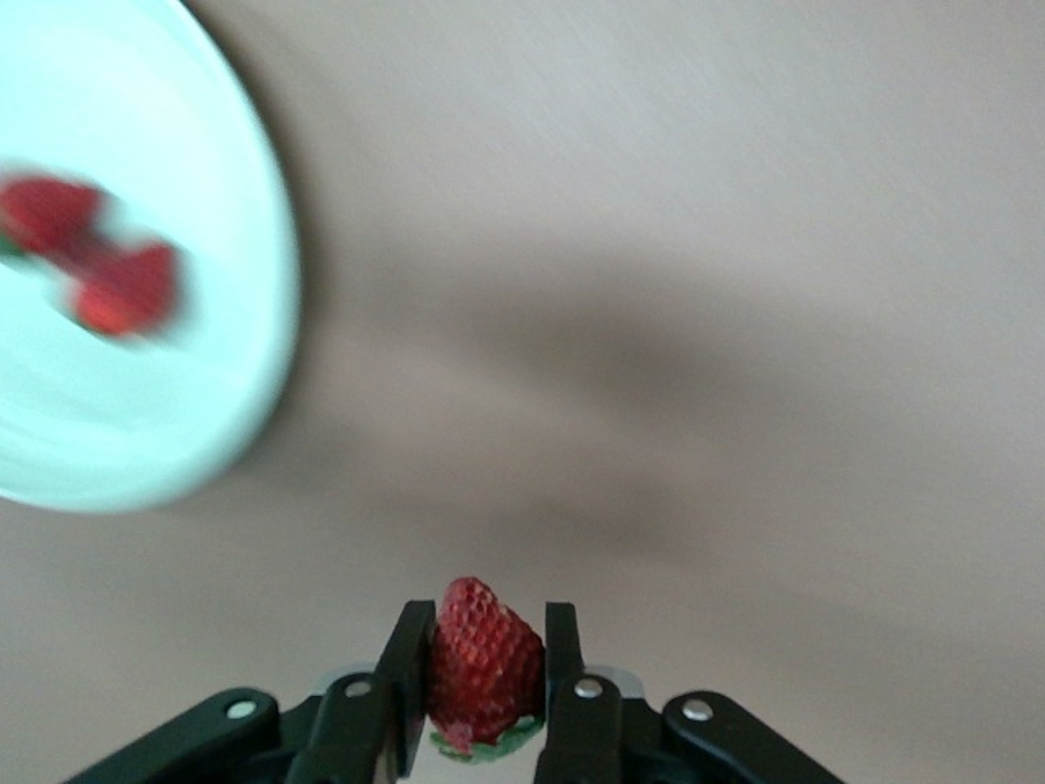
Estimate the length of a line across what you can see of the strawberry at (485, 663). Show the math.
True size ≈ 3.4 cm
Edge pixels: (485, 583), (485, 743)
Apparent size = 743 − 583 = 160 px
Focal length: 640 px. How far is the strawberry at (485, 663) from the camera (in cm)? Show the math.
Distance = focal length × true size ÷ apparent size = 640 × 3.4 ÷ 160 = 13.6 cm
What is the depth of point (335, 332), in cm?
22.7
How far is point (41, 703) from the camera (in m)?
0.307
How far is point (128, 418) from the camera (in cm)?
24.0
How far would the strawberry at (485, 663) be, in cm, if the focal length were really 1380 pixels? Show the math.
Distance = focal length × true size ÷ apparent size = 1380 × 3.4 ÷ 160 = 29.3 cm
